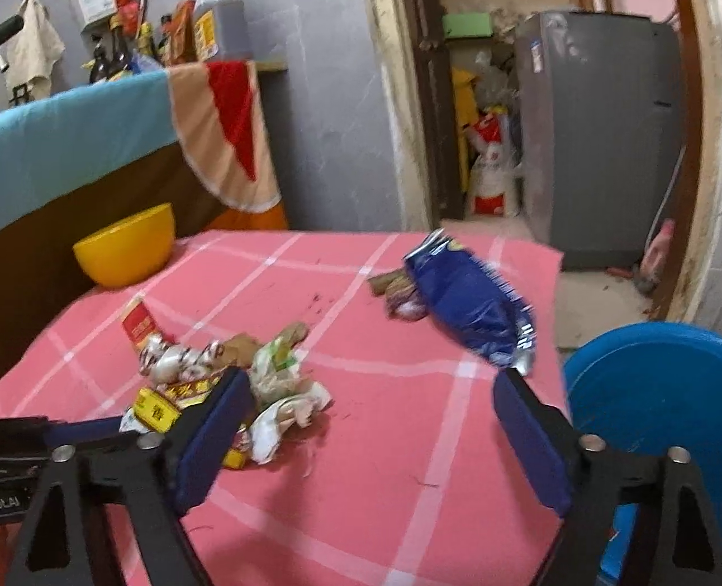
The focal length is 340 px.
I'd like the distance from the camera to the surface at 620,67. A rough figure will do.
60 cm

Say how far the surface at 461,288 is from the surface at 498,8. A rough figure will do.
190 cm

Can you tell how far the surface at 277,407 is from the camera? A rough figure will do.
14 cm

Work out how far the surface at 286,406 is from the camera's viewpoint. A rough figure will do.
14 cm

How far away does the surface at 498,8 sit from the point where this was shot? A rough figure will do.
121 cm

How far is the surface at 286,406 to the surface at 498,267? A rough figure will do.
17 cm

